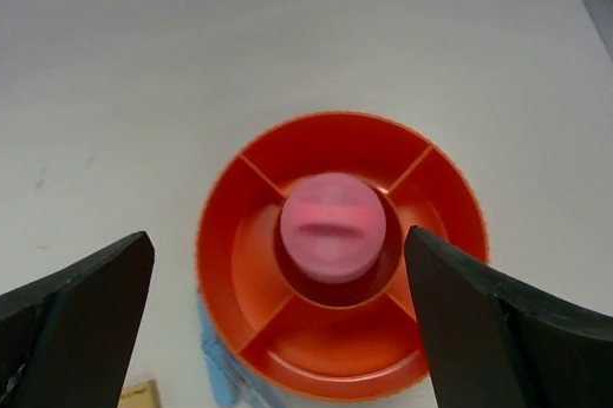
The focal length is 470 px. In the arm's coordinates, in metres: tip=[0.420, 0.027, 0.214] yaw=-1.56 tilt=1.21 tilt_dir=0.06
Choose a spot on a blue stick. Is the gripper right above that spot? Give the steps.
Blue stick: pixel (240, 387)
Going straight down, the gripper lands at: (296, 267)
Offset right in the picture ≈ -0.055 m
Offset up in the picture ≈ -0.057 m
Picture right, in the arm's axes = (cos(yaw), sin(yaw)) = (cos(-1.56), sin(-1.56)) = (0.011, -1.000)
Picture up, in the arm's axes = (-sin(yaw), cos(yaw)) = (1.000, 0.011)
Move = offset right · picture right + offset up · picture up = -0.055 · (0.011, -1.000) + (-0.057) · (1.000, 0.011) = (-0.058, 0.054) m
Target = tip + move = (0.420, 0.027) + (-0.058, 0.054) = (0.362, 0.081) m
Length of the move = √((-0.058)² + 0.054²) = 0.079 m
Lined up (within 0.02 m)? 0.079 ≥ 0.02, so no
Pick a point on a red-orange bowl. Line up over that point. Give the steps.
Red-orange bowl: pixel (317, 334)
Going straight down, the gripper lands at: (296, 267)
Offset right in the picture ≈ 0.003 m
Offset up in the picture ≈ -0.026 m
Picture right, in the arm's axes = (cos(yaw), sin(yaw)) = (cos(-1.56), sin(-1.56)) = (0.011, -1.000)
Picture up, in the arm's axes = (-sin(yaw), cos(yaw)) = (1.000, 0.011)
Move = offset right · picture right + offset up · picture up = 0.003 · (0.011, -1.000) + (-0.026) · (1.000, 0.011) = (-0.026, -0.003) m
Target = tip + move = (0.420, 0.027) + (-0.026, -0.003) = (0.394, 0.024) m
Length of the move = √((-0.026)² + (-0.003)²) = 0.026 m
Lined up before the move (within 0.02 m)? 0.026 ≥ 0.02, so no
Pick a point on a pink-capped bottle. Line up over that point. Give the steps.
Pink-capped bottle: pixel (333, 226)
Going straight down, the gripper lands at: (296, 267)
Offset right in the picture ≈ 0.016 m
Offset up in the picture ≈ 0.014 m
Picture right, in the arm's axes = (cos(yaw), sin(yaw)) = (cos(-1.56), sin(-1.56)) = (0.011, -1.000)
Picture up, in the arm's axes = (-sin(yaw), cos(yaw)) = (1.000, 0.011)
Move = offset right · picture right + offset up · picture up = 0.016 · (0.011, -1.000) + 0.014 · (1.000, 0.011) = (0.014, -0.016) m
Target = tip + move = (0.420, 0.027) + (0.014, -0.016) = (0.434, 0.011) m
Length of the move = √(0.014² + (-0.016)²) = 0.021 m
Lined up before the move (within 0.02 m)? 0.021 ≥ 0.02, so no
